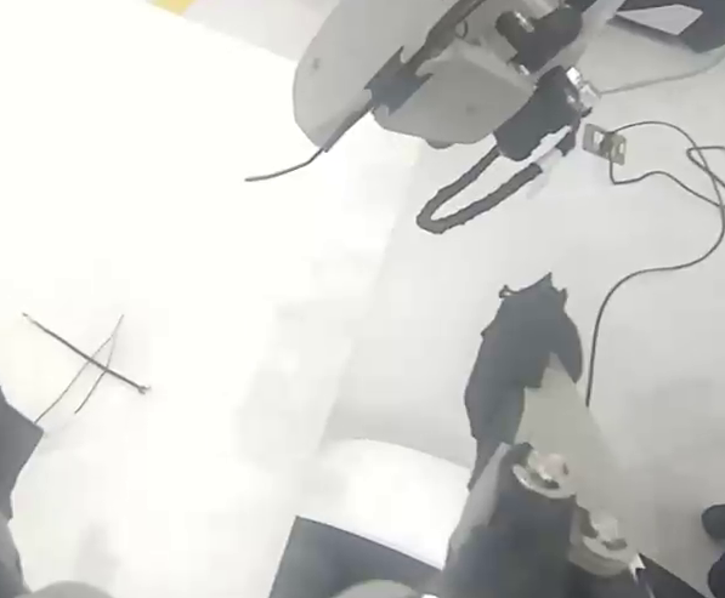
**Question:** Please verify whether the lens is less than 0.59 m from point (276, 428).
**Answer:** Yep.

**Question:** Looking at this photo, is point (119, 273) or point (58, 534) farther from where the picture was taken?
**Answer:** It's point (119, 273).

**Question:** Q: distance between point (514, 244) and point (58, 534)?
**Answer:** Close to 1.35 m.

